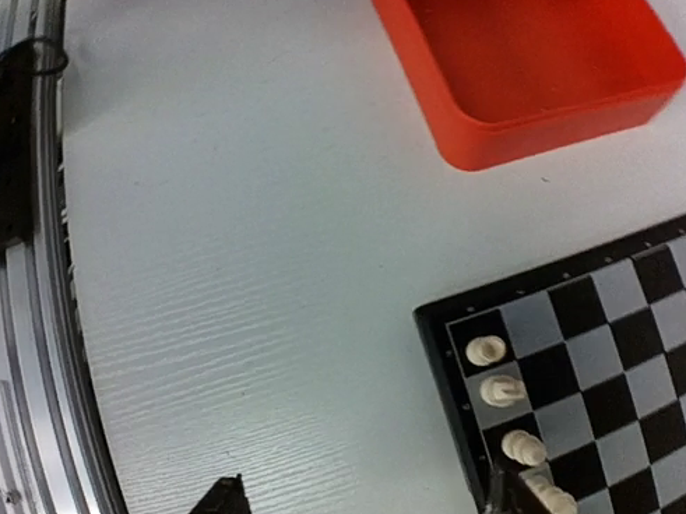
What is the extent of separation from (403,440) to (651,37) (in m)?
0.331

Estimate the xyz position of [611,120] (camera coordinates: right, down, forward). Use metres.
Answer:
(0.175, -0.090, 0.272)

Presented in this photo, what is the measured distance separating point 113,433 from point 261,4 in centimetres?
33.5

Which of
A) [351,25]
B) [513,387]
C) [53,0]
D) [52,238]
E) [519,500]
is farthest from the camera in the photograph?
[53,0]

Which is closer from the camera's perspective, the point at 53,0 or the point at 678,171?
the point at 678,171

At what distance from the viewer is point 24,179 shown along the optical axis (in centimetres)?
30.4

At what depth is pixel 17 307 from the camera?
0.948 ft

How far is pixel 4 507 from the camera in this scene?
0.834 feet

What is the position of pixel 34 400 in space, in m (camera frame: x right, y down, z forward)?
(-0.212, 0.097, 0.272)

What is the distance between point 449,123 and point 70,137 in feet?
0.935

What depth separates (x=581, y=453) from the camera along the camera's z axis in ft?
0.776

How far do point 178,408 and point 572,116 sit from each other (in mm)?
295

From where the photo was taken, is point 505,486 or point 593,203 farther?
point 593,203

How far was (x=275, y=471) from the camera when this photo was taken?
26.2 centimetres

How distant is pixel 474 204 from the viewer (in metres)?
0.293

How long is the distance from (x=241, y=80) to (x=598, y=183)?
262 mm

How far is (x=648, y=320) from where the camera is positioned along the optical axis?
25.2cm

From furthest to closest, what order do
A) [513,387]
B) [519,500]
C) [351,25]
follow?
[351,25], [513,387], [519,500]

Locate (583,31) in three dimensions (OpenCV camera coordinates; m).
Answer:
(0.190, -0.181, 0.321)

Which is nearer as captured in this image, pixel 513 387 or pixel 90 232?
pixel 513 387

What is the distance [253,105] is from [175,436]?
0.226 m

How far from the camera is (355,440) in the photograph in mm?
264

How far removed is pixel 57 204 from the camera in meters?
0.316
